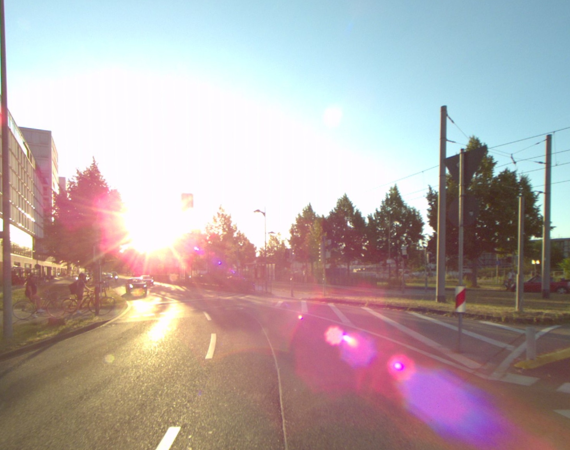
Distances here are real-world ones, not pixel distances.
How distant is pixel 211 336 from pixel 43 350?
4140 mm

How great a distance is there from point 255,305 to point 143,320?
6.56 metres

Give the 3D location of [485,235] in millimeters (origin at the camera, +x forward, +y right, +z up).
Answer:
(37443, 19437, -1343)

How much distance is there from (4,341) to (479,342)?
37.6 feet

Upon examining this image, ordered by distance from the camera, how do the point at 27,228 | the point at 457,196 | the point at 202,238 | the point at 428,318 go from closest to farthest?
the point at 428,318
the point at 457,196
the point at 202,238
the point at 27,228

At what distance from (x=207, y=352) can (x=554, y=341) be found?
7747 millimetres

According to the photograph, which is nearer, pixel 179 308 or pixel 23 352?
pixel 23 352

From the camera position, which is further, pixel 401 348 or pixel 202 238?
pixel 202 238

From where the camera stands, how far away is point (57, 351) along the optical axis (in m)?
7.61

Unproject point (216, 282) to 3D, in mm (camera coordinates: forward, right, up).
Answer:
(36287, -7333, -6058)

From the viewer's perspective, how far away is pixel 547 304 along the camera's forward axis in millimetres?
18195

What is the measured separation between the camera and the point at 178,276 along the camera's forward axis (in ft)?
175

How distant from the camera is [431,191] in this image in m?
40.7

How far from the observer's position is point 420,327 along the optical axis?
34.1ft

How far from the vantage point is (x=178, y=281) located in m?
52.4

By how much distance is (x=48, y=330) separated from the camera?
10.1m

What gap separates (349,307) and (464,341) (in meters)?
8.04

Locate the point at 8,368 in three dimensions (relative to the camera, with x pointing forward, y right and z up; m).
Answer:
(6.08, -5.42, -2.76)

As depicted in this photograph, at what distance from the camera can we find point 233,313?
15.0 m

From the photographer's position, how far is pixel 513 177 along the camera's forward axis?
37792 mm

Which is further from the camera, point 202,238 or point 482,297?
point 202,238

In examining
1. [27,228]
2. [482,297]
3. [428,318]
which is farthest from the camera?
[27,228]

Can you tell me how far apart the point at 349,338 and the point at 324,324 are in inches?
103
